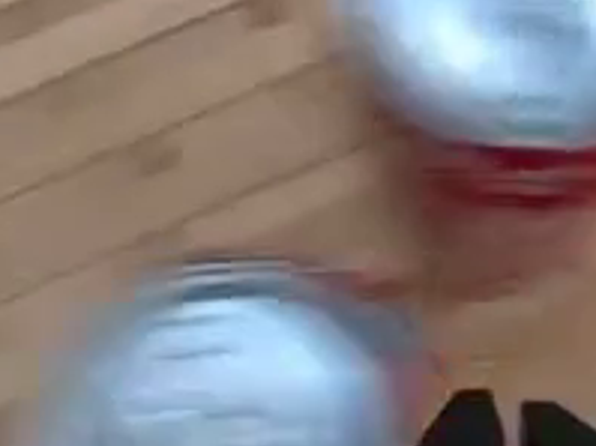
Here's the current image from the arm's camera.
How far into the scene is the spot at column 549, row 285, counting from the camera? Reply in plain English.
42.4 centimeters from the camera.

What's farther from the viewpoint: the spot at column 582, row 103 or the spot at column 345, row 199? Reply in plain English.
The spot at column 345, row 199, it's more distant.

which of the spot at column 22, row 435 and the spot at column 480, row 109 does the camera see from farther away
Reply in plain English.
The spot at column 22, row 435, I'd say.

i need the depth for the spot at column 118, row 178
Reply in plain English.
It's 28.6 centimeters away.

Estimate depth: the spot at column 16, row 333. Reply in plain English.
About 27.9 centimeters from the camera.

